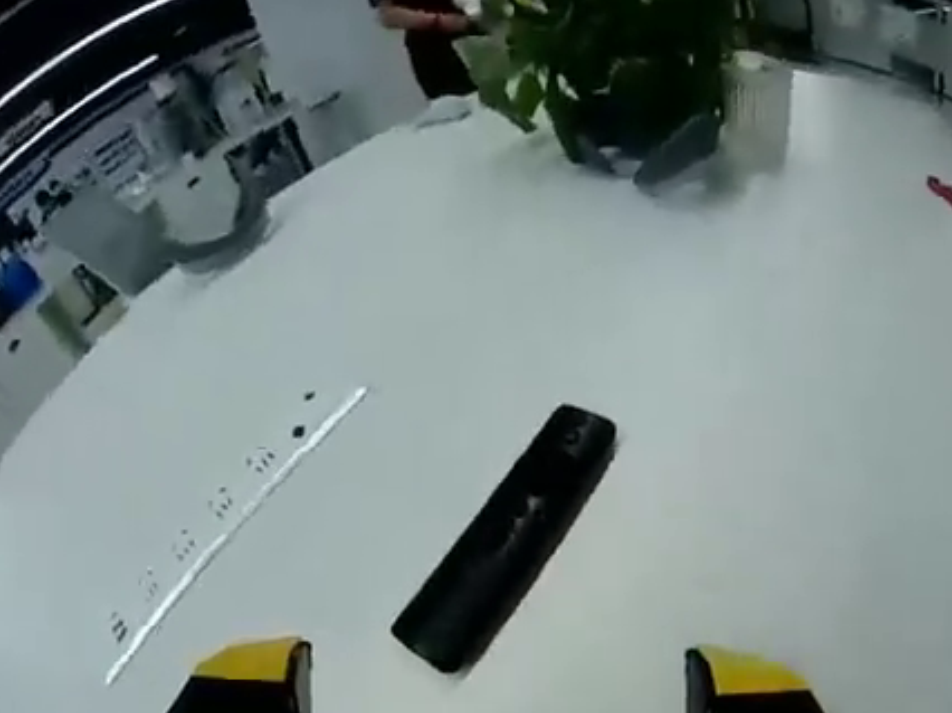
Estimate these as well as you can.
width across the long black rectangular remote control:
4.0 centimeters
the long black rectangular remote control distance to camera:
21.5 centimeters
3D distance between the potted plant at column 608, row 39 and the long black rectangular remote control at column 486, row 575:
51.2 centimeters
